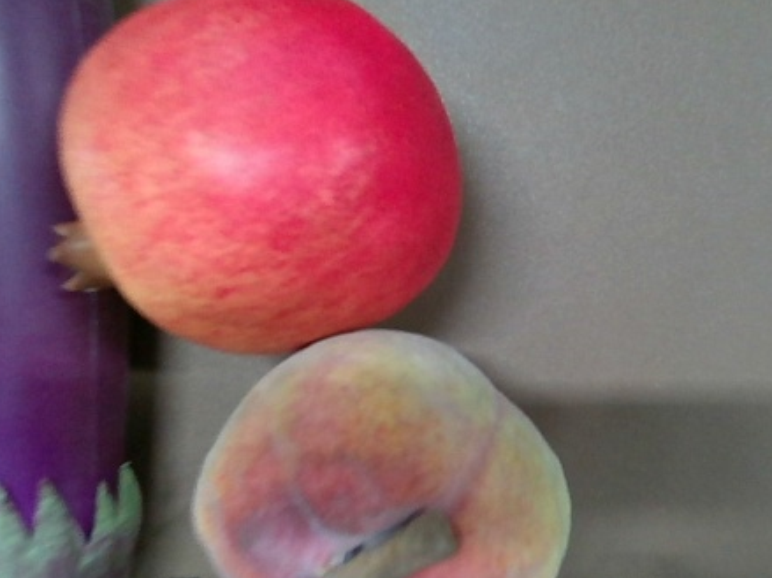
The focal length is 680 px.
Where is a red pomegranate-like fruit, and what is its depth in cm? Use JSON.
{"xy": [266, 162], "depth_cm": 11.6}
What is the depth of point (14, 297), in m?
0.15
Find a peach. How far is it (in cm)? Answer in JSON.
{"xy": [380, 506], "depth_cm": 11.9}
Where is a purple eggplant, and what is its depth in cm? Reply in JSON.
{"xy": [29, 278], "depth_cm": 15.2}
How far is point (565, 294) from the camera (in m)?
0.18
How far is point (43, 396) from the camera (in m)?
0.16
